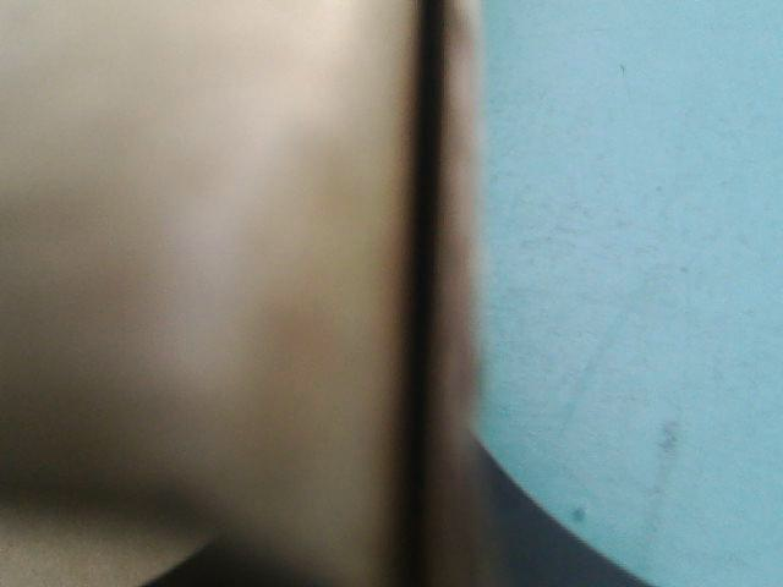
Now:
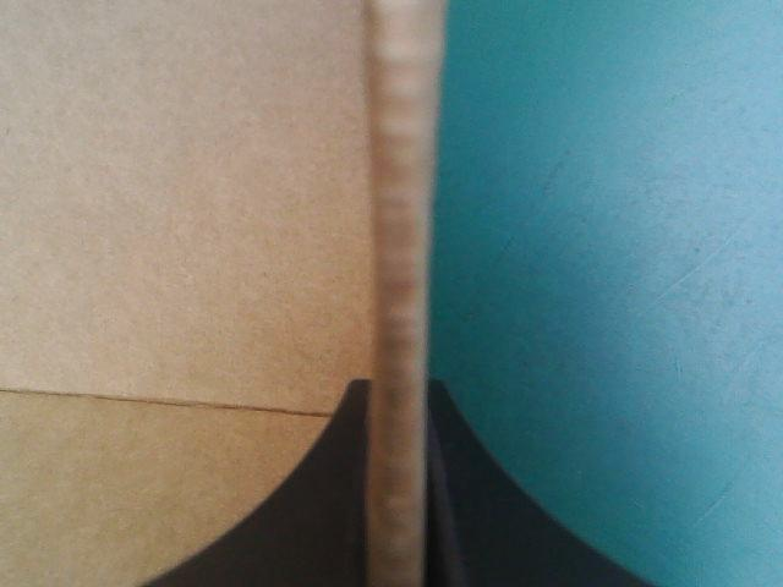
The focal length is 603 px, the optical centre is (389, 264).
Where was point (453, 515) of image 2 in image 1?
on the gripper
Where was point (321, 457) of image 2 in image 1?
on the gripper
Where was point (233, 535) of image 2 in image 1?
on the gripper
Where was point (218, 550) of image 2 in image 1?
on the gripper
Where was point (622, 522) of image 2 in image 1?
out of view
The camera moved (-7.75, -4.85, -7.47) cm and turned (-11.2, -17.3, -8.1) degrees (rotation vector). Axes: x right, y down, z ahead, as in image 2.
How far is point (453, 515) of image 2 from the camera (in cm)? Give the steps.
In image 1: it moves with the camera, so can't triangulate
Depth ≈ 7.5 cm
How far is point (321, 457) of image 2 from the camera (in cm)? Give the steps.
In image 1: it moves with the camera, so can't triangulate
Depth ≈ 8.8 cm
